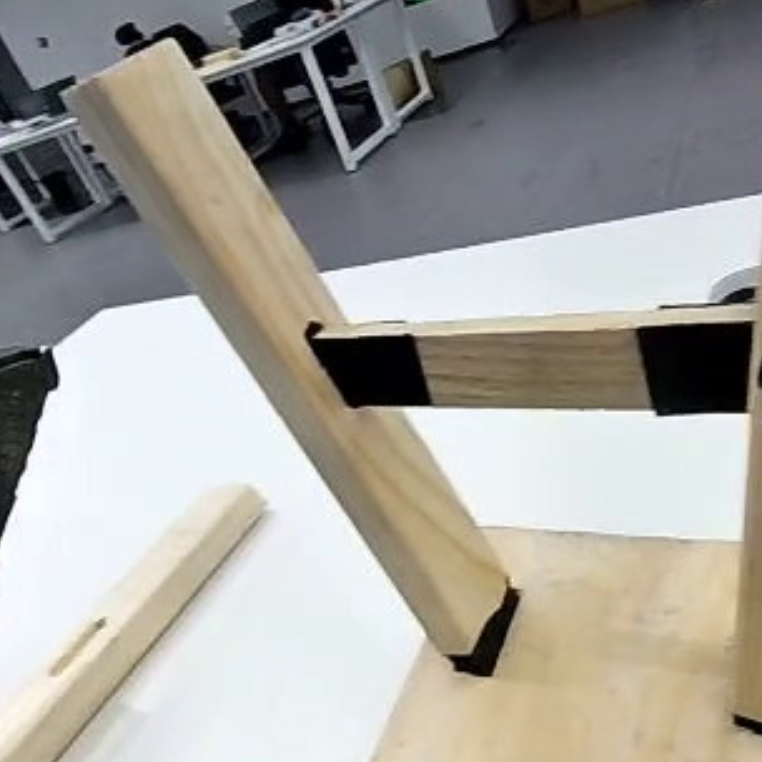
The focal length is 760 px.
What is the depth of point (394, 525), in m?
0.237
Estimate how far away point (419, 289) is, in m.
0.584
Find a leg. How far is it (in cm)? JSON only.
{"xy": [176, 156], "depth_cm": 21.8}
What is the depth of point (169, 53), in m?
0.228
